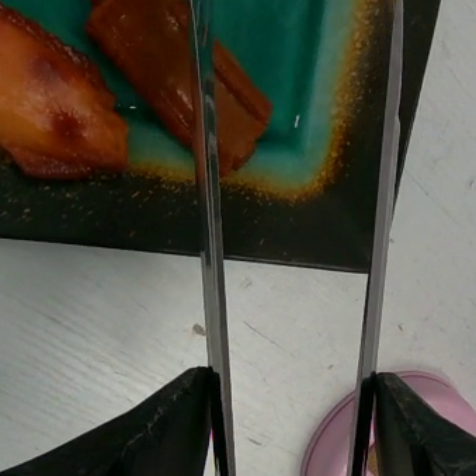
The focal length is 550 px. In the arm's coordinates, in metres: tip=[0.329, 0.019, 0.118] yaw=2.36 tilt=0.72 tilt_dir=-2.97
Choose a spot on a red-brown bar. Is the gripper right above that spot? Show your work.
Red-brown bar: pixel (139, 14)
Going straight down, the gripper lands at: (192, 294)
Offset right in the image ≈ -0.019 m
Offset up in the image ≈ 0.101 m
Image right, in the arm's axes = (cos(yaw), sin(yaw)) = (cos(2.36), sin(2.36)) = (-0.710, 0.704)
Image up, in the arm's axes = (-sin(yaw), cos(yaw)) = (-0.704, -0.710)
Move = offset right × image right + offset up × image up = -0.019 × (-0.710, 0.704) + 0.101 × (-0.704, -0.710) = (-0.058, -0.085) m
Goal = tip + move = (0.329, 0.019) + (-0.058, -0.085) = (0.271, -0.066) m
Length of the move = √((-0.058)² + (-0.085)²) = 0.103 m
Lined up (within 0.02 m)? 0.103 ≥ 0.02, so no
